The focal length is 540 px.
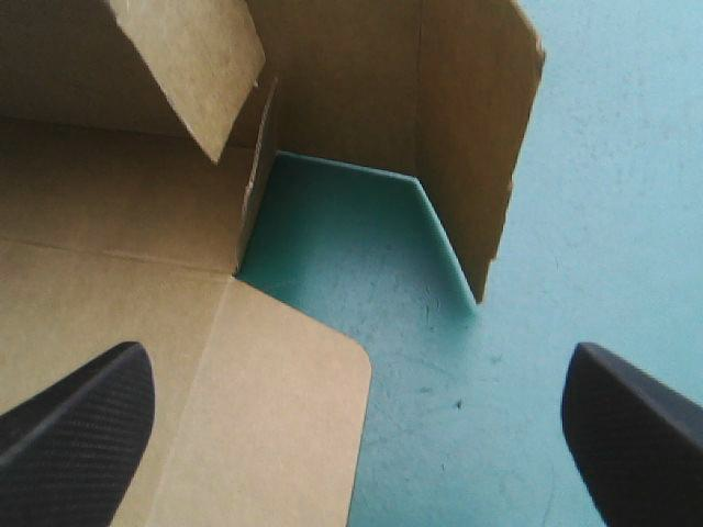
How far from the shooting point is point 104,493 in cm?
10.2

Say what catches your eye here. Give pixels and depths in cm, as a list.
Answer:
- upright side wing (472, 121): 22.2 cm

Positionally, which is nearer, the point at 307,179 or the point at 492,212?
the point at 492,212

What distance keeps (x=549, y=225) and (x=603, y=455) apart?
21.0 cm

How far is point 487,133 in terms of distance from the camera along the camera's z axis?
214mm

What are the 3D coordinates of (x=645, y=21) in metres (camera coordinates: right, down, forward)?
(0.205, -0.151, 0.382)

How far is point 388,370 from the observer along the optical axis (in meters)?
0.261

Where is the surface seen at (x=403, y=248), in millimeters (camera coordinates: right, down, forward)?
(29, 6, 298)

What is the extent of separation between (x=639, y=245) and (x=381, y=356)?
150 millimetres

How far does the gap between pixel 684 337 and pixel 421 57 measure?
0.184 m

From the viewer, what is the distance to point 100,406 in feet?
0.326

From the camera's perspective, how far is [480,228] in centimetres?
24.8

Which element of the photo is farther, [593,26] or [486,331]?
[593,26]

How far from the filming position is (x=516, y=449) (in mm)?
240

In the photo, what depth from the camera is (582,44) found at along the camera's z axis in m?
0.374

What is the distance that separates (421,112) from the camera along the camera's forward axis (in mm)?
274

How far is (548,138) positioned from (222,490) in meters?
0.263
